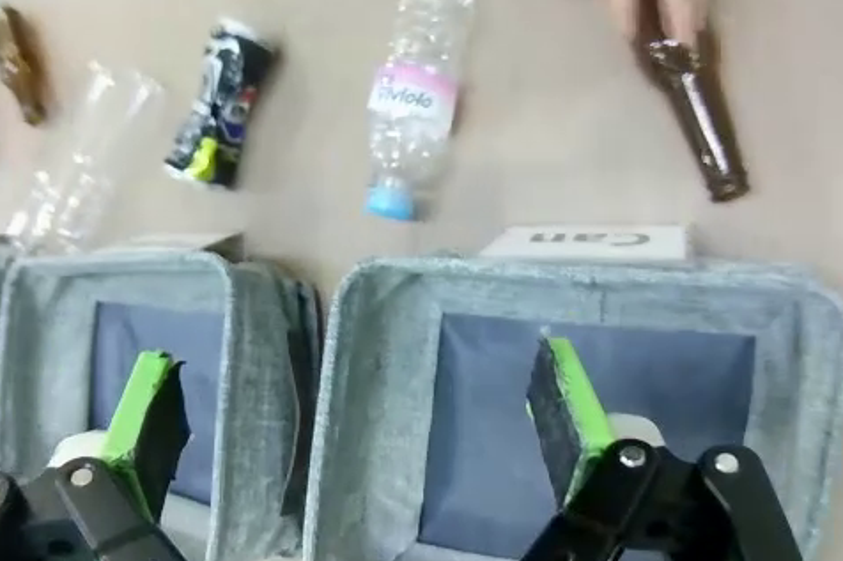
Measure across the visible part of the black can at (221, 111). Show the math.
Real size ≈ 12.3 cm
Endpoints: (196, 182), (251, 32)
Apparent size = √((251 - 196)² + (182 - 32)²) = 160 px
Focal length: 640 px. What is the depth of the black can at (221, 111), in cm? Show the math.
Distance = focal length · real size / apparent size = 640 · 12.3 / 160 = 49.2 cm
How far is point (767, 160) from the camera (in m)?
0.327
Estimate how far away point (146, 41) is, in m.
0.609
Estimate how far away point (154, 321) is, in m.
0.541
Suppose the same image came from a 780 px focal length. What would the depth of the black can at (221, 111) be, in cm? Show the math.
Distance = focal length · real size / apparent size = 780 · 12.3 / 160 = 60.0 cm
